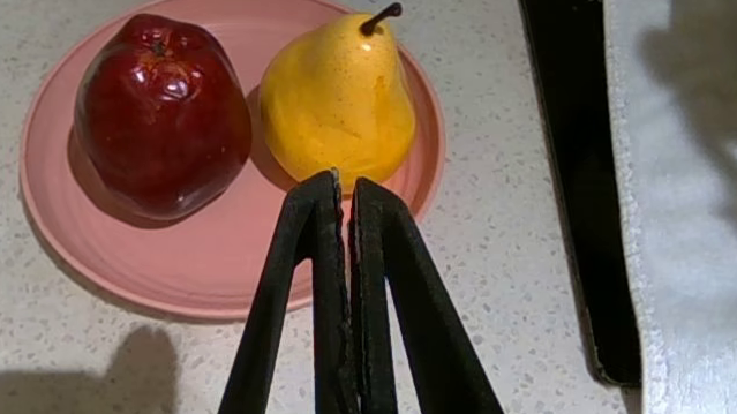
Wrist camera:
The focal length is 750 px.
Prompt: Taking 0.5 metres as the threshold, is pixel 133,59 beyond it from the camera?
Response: No.

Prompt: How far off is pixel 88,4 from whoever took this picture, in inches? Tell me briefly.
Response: From the viewpoint of this photo, pixel 88,4 is 18.2 inches away.

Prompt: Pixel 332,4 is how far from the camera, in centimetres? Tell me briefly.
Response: The depth of pixel 332,4 is 43.6 centimetres.

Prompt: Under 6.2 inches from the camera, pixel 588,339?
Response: No.

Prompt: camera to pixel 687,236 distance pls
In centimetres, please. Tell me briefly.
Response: From the lens, pixel 687,236 is about 37.8 centimetres away.

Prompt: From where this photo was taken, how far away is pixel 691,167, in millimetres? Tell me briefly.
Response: Pixel 691,167 has a depth from the camera of 405 millimetres.

